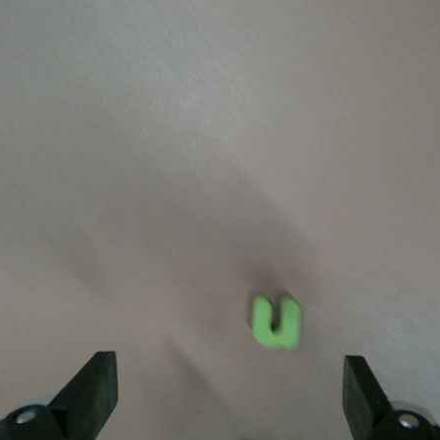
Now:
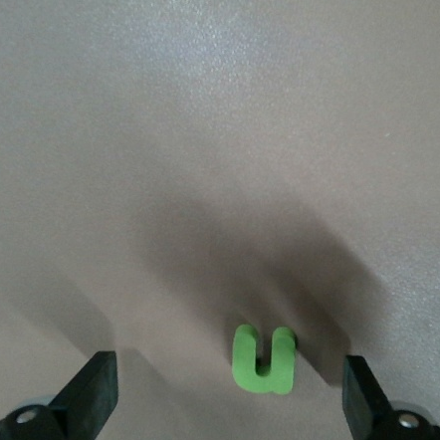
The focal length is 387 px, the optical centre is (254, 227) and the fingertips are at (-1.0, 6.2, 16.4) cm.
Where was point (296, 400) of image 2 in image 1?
[301, 357]
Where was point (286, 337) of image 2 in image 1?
[293, 305]
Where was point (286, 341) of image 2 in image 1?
[293, 308]
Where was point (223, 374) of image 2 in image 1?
[243, 334]
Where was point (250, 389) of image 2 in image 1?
[267, 346]
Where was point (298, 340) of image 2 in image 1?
[302, 310]
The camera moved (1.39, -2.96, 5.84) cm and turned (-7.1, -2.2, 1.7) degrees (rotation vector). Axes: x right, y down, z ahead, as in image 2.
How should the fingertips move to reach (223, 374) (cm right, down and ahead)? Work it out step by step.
Same point in image 1: (243, 334)
Lens distortion: small
With the camera's turn undone = (243, 334) rotated by (7.1, 2.2, -1.7) degrees = (260, 284)
Shift in y = 284 − 374 = -90 px
Pixels from centre = 284 − 227 = 57 px
Depth = (focal length × move down − pixels from centre × move ahead) ÷ shift = (387 × (-2.96) − 57 × 5.84) ÷ (-90) = (-1145.52 − 332.88) ÷ (-90) = -1478.4 ÷ (-90) = 16.4 cm
Right of the camera = (x − centre x) × depth ÷ focal length = (223 − 254) × 16.4 ÷ 387 = -1.3 cm
Down from the camera = (y − centre y) × depth ÷ focal length = (374 − 227) × 16.4 ÷ 387 = 6.2 cm
Offset = (right, down, depth) − fingertips = (-1.3, 6.2, 16.4) − (-1.0, 6.2, 16.4) = (-0.3, 0.0, 0.0) cm
Would closing now pinch that exact spot? yes
